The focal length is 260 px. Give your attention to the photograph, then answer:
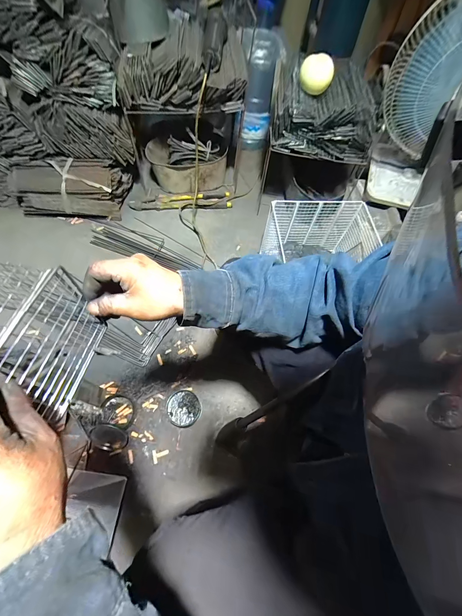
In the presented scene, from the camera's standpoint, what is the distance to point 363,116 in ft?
2.465

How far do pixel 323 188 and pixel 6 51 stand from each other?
1.118 meters

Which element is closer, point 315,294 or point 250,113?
point 315,294

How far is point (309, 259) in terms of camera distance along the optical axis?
1.210 ft

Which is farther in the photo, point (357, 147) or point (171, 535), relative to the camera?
point (357, 147)

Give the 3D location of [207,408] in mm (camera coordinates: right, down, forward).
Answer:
(-69, 294, 764)

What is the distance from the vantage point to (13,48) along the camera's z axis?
2.312ft

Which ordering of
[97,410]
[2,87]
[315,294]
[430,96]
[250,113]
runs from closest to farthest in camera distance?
[97,410] < [315,294] < [430,96] < [2,87] < [250,113]

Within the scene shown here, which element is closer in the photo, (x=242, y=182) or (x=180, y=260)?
(x=180, y=260)

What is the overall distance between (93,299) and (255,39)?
1.081m

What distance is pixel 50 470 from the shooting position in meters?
0.165

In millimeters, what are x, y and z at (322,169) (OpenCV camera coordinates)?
(357, -540, 1016)

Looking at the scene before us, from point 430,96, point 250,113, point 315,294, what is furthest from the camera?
point 250,113

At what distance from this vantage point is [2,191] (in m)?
0.970

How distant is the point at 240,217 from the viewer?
1135mm

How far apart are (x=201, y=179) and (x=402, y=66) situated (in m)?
0.694

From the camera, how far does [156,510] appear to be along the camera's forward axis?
65.1cm

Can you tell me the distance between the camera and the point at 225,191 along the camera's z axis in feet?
3.736

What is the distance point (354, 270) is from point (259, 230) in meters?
0.879

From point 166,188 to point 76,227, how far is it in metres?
0.392

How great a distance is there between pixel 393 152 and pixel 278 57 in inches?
20.91

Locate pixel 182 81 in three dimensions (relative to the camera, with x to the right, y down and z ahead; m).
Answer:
(-0.146, -0.676, 0.781)

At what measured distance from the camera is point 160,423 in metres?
0.744
